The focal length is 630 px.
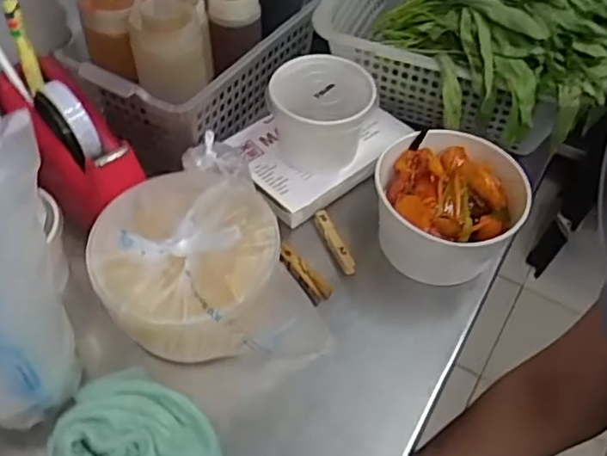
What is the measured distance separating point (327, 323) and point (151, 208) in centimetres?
17.9

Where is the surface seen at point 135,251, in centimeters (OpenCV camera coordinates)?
(-12.6, 1.8, 47.1)

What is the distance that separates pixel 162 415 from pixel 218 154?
230 millimetres

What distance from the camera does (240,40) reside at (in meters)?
0.64

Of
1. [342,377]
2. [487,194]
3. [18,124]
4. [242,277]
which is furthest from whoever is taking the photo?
[487,194]

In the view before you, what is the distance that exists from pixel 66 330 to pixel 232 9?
1.112 feet

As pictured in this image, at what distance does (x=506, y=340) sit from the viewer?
1.56 m

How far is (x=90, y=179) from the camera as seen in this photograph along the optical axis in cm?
58.3

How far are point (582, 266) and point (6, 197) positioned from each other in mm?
1471

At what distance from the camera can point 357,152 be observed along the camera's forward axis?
2.089 feet

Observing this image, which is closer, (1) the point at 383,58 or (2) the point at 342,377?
(2) the point at 342,377

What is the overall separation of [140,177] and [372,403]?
0.28 meters

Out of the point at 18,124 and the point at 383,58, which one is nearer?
the point at 18,124

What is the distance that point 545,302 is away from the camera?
5.125 ft

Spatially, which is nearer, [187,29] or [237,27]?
[187,29]

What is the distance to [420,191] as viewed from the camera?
0.57 meters

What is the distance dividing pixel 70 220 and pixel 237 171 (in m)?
0.19

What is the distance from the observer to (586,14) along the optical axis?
0.62 meters

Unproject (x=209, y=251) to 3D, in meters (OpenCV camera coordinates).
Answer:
(-0.070, 0.018, 0.468)

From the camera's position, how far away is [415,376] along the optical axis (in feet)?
1.71

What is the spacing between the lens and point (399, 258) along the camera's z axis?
1.880 ft

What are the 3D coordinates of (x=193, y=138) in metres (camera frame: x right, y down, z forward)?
(-0.106, -0.086, 0.603)

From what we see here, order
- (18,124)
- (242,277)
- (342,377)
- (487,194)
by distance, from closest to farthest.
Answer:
(18,124) → (242,277) → (342,377) → (487,194)
